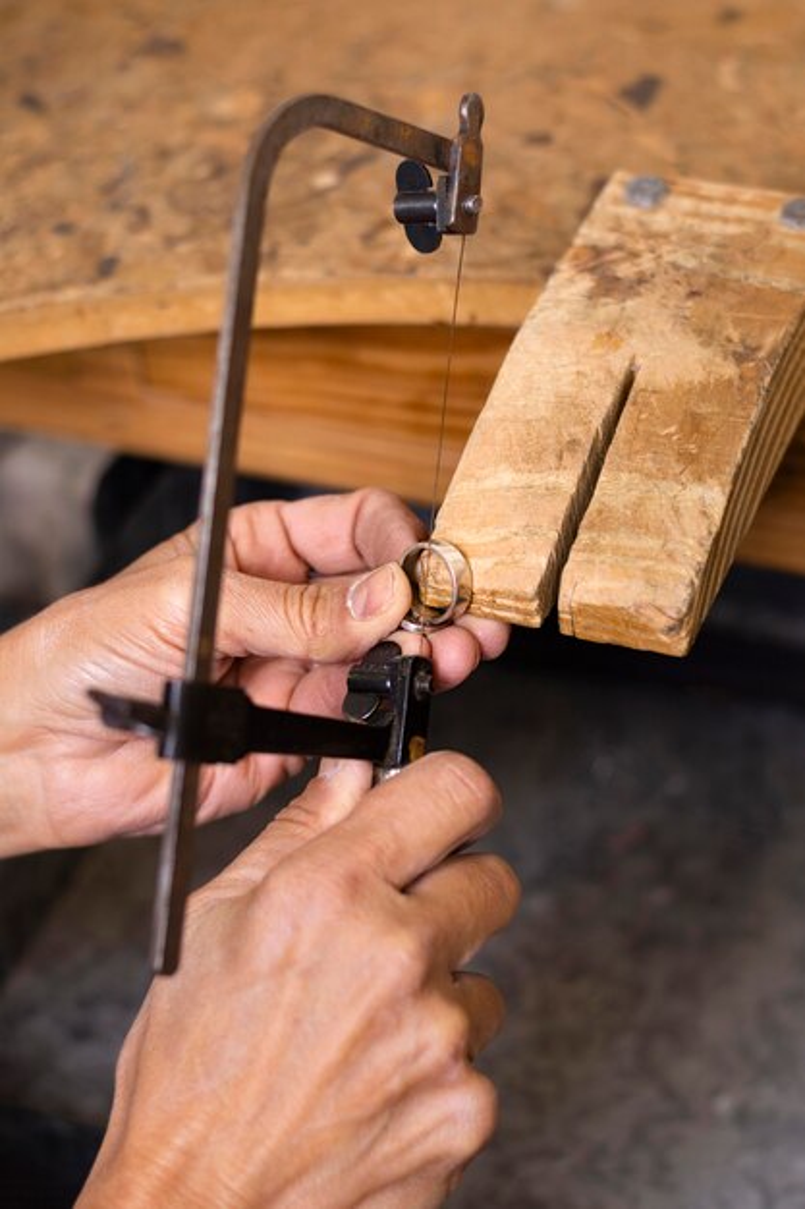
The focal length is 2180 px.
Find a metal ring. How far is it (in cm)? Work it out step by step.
Position in the image: (456, 580)
Endpoints: (431, 628), (441, 539)
Span in the image = √((441 − 431)² + (628 − 539)²) = 90 px
Actual span ≈ 2.1 cm
Distance from the camera = focal length × actual span / span in the image = 2180 × 2.1 / 90 = 50.9 cm
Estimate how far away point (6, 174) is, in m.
0.690
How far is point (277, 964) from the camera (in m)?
0.489
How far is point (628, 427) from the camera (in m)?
0.524
